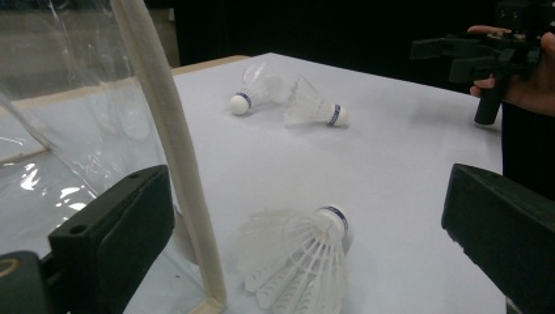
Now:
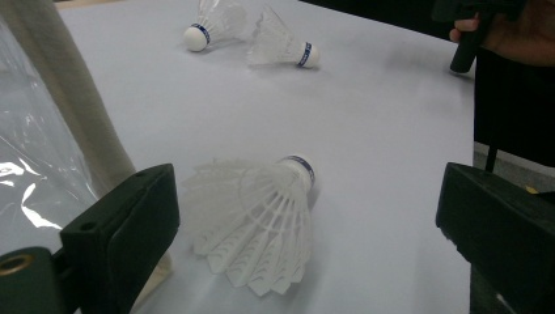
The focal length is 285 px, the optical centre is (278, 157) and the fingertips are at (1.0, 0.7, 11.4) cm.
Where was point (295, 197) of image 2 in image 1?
[331, 243]
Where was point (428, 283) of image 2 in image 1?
out of view
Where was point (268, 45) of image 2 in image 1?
[302, 108]
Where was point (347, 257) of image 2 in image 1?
[381, 299]
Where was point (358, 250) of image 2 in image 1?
[391, 293]
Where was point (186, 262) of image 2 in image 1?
[238, 297]
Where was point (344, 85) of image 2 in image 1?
[372, 141]
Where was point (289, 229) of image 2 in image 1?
[327, 271]
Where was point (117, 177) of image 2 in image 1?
[198, 220]
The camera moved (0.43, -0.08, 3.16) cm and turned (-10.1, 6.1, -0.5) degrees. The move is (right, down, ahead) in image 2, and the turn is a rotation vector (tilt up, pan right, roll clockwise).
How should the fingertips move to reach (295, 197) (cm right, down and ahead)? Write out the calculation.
Match in image 1: (331, 243)
Lens distortion: small
Corrected for the turn = (331, 243) rotated by (10.1, -6.1, 0.5) degrees = (298, 190)
Parallax in y = 190 - 197 = -7 px, too small to triangulate
Estimated depth ≈ 17.1 cm
Right of the camera = (x - centre x) · depth / focal length = (295 - 278) · 17.1 / 285 = 1.0 cm
Down from the camera = (y - centre y) · depth / focal length = (197 - 157) · 17.1 / 285 = 2.4 cm
From the fingertips = (right, down, depth) - fingertips = (1.0, 2.4, 17.1) - (1.0, 0.7, 11.4) = (0.0, 1.7, 5.7) cm
If I closed now, would that point be between the fingertips? no
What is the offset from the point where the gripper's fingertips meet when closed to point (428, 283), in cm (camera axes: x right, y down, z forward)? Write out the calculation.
Match in image 1: out of view, so can't triangulate
Estimated depth ≈ 15.2 cm
Right of the camera = (x - centre x) · depth / focal length = (428 - 278) · 15.2 / 285 = 8.0 cm
Down from the camera = (y - centre y) · depth / focal length = (283 - 157) · 15.2 / 285 = 6.7 cm
From the fingertips = (right, down, depth) - fingertips = (8.0, 6.7, 15.2) - (1.0, 0.7, 11.4) = (7.0, 6.0, 3.8) cm
If I closed now, would that point be between the fingertips? no
